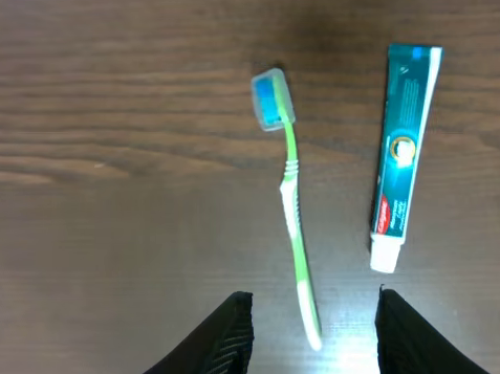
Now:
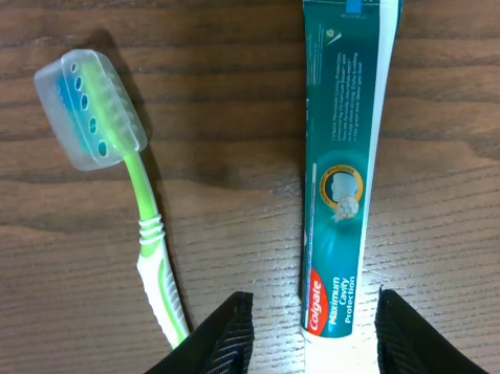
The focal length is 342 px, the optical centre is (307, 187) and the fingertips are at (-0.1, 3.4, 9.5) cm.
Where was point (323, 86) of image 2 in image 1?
[396, 95]
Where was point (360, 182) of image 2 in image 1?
[413, 148]
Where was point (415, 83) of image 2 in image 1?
[448, 99]
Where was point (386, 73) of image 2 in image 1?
[431, 91]
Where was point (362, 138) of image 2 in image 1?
[416, 125]
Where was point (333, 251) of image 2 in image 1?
[395, 185]
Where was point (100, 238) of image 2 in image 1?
[259, 173]
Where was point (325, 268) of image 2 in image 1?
[390, 195]
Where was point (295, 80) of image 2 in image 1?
[380, 93]
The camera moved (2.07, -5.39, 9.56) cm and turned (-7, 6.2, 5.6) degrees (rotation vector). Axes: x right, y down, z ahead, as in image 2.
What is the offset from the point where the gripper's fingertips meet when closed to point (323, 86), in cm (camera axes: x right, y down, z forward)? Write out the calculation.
In image 1: (396, 95)
Lens distortion: small
Without the rotation = (396, 95) rotated by (7, -6.2, -5.6) degrees = (349, 44)
Shift in y = 44 - 86 = -42 px
Pixels from centre = 44 - 187 = -143 px
Depth = (focal length × move down - pixels from centre × move ahead) / shift = (342 × (-5.39) - (-143) × 9.56) / (-42) = (-1843.38 - (-1367.08)) / (-42) = -476.3 / (-42) = 11.3 cm
Right of the camera = (x - centre x) × depth / focal length = (323 - 307) × 11.3 / 342 = 0.5 cm
Down from the camera = (y - centre y) × depth / focal length = (86 - 187) × 11.3 / 342 = -3.3 cm
From the fingertips = (right, down, depth) - fingertips = (0.5, -3.3, 11.3) - (-0.1, 3.4, 9.5) = (0.6, -6.7, 1.8) cm
Between the fingers? no
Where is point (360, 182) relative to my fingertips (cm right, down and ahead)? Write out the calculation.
In image 1: (413, 148)
Lens distortion: small
Without the rotation = (413, 148) rotated by (7, -6.2, -5.6) degrees = (369, 98)
Shift in y = 98 - 182 = -84 px
Pixels from centre = 98 - 187 = -89 px
Depth = (focal length × move down - pixels from centre × move ahead) / shift = (342 × (-5.39) - (-89) × 9.56) / (-84) = (-1843.38 - (-850.84)) / (-84) = -992.54 / (-84) = 11.8 cm
Right of the camera = (x - centre x) × depth / focal length = (360 - 307) × 11.8 / 342 = 1.8 cm
Down from the camera = (y - centre y) × depth / focal length = (182 - 187) × 11.8 / 342 = -0.2 cm
From the fingertips = (right, down, depth) - fingertips = (1.8, -0.2, 11.8) - (-0.1, 3.4, 9.5) = (1.9, -3.6, 2.3) cm
Between the fingers? no
